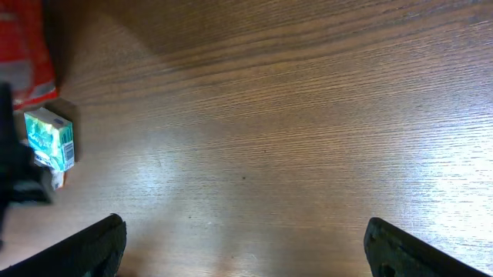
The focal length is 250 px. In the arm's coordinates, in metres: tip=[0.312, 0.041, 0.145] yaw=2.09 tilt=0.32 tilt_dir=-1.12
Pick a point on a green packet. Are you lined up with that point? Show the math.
Green packet: at (48, 128)
Where the gripper would land: (297, 113)
Gap right in the picture ≈ -0.306 m
Gap up in the picture ≈ -0.044 m
Picture right, in the arm's axes = (cos(yaw), sin(yaw)) = (cos(2.09), sin(2.09)) = (-0.496, 0.868)
Picture up, in the arm's axes = (-sin(yaw), cos(yaw)) = (-0.868, -0.496)
Move = gap right × picture right + gap up × picture up = -0.306 × (-0.496, 0.868) + (-0.044) × (-0.868, -0.496) = (0.190, -0.244) m
Target = tip + move = (0.312, 0.041) + (0.190, -0.244) = (0.502, -0.203) m
Distance to move = √(0.190² + (-0.244)²) = 0.309 m
Lined up (within 0.02 m)? 0.309 ≥ 0.02, so no
